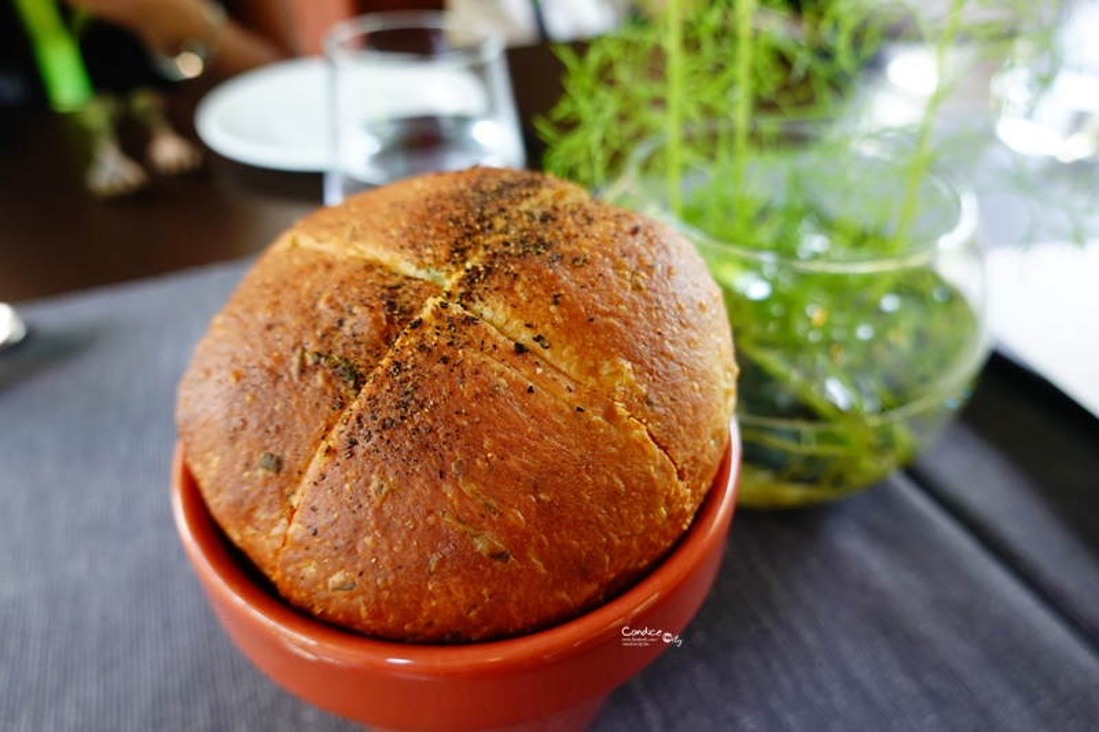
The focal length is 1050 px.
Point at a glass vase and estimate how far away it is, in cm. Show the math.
Location: (826, 294)
Edges: (754, 127), (903, 464)
Apparent span = √((903 − 754)² + (464 − 127)²) = 368 px
Real span ≈ 11.5 cm
Distance from the camera = focal length × real span ÷ apparent span = 1050 × 11.5 ÷ 368 = 32.8 cm
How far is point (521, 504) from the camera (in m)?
0.219
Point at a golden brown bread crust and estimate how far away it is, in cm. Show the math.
Location: (462, 404)
Edges: (190, 462), (730, 346)
Apparent span = √((730 − 190)² + (462 − 346)²) = 552 px
Real span ≈ 12.0 cm
Distance from the camera = focal length × real span ÷ apparent span = 1050 × 12.0 ÷ 552 = 22.8 cm
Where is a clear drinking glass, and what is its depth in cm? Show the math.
Location: (416, 99)
Edges: (331, 116), (510, 81)
Apparent span = √((510 − 331)² + (116 − 81)²) = 182 px
Real span ≈ 7.6 cm
Distance from the camera = focal length × real span ÷ apparent span = 1050 × 7.6 ÷ 182 = 43.8 cm
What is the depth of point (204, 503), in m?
0.239
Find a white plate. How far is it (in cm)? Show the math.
Location: (269, 117)
Edges: (195, 127), (324, 109)
Apparent span = √((324 − 195)² + (127 − 109)²) = 130 px
Real span ≈ 6.3 cm
Distance from the camera = focal length × real span ÷ apparent span = 1050 × 6.3 ÷ 130 = 50.9 cm
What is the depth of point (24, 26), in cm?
67.5
